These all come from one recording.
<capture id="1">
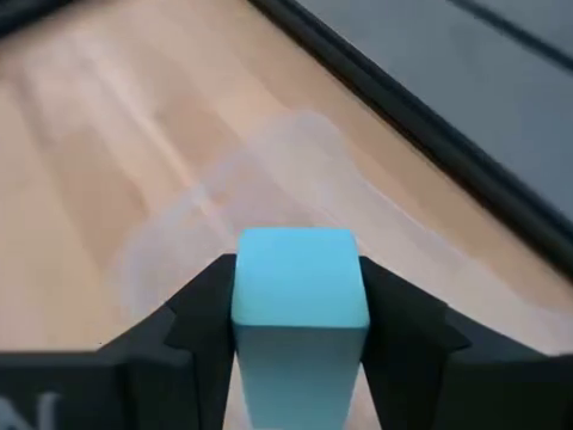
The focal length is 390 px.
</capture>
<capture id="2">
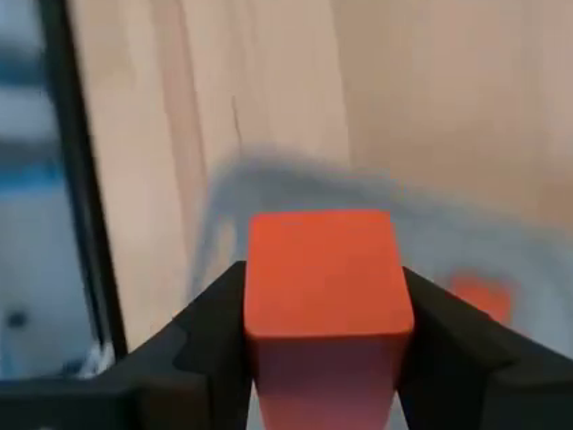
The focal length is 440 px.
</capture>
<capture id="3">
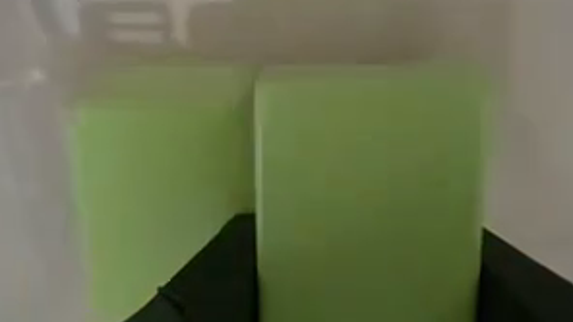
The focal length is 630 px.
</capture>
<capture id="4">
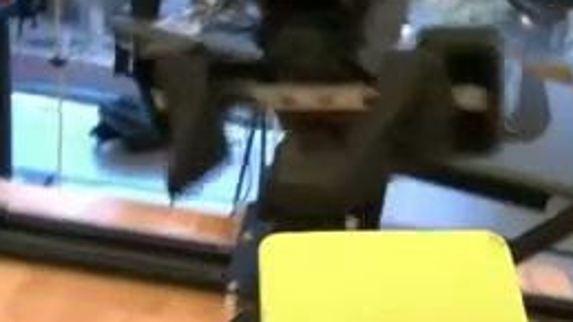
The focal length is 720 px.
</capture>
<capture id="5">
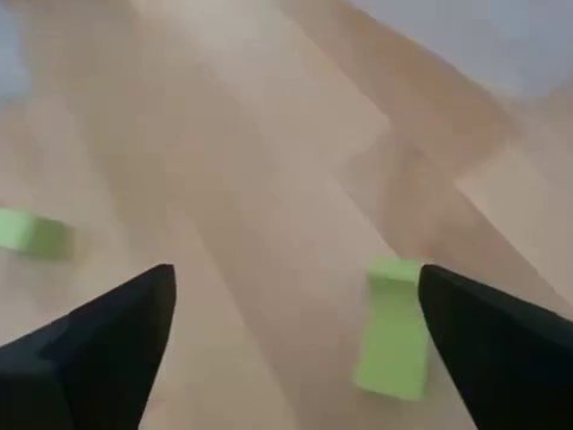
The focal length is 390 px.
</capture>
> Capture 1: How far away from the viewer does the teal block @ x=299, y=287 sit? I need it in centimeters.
8.5 cm.
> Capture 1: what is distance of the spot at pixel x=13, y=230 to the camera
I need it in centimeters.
26.6 cm.
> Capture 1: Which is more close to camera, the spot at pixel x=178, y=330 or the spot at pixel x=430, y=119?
The spot at pixel x=178, y=330.
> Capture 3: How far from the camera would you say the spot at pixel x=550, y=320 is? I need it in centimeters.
6.8 cm.
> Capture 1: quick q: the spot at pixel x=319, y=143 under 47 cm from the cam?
Yes.
